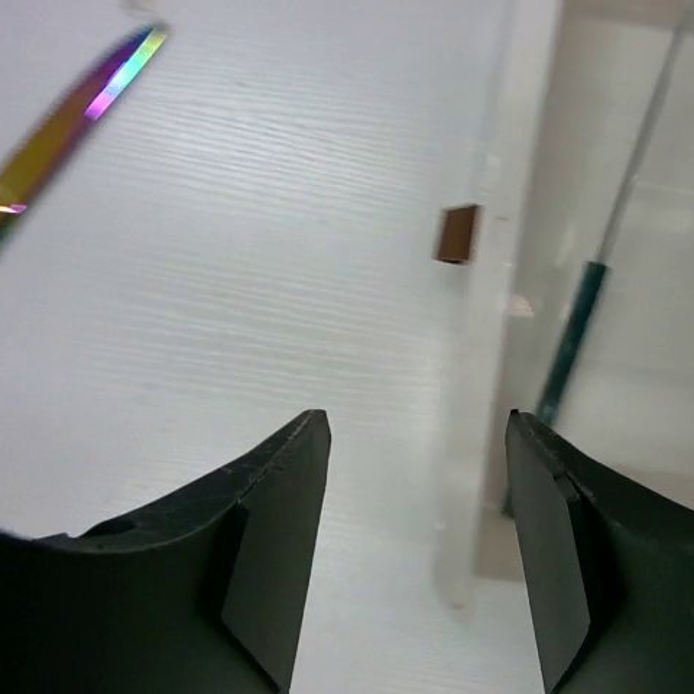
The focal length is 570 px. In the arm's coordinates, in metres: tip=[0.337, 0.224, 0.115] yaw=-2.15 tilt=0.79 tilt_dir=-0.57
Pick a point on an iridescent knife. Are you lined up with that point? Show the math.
Iridescent knife: pixel (51, 143)
Where the gripper would land if lowered vertically: (422, 374)
Gap right in the image ≈ -0.168 m
Gap up in the image ≈ 0.107 m
Image right, in the arm's axes = (cos(yaw), sin(yaw)) = (cos(-2.15), sin(-2.15)) = (-0.547, -0.837)
Image up, in the arm's axes = (-sin(yaw), cos(yaw)) = (0.837, -0.547)
Move = gap right * image right + gap up * image up = -0.168 * (-0.547, -0.837) + 0.107 * (0.837, -0.547) = (0.181, 0.082) m
Goal = tip + move = (0.337, 0.224) + (0.181, 0.082) = (0.518, 0.306) m
Distance to move = sqrt(0.181^2 + 0.082^2) = 0.199 m
Lined up (within 0.02 m)? 0.199 >= 0.02, so no
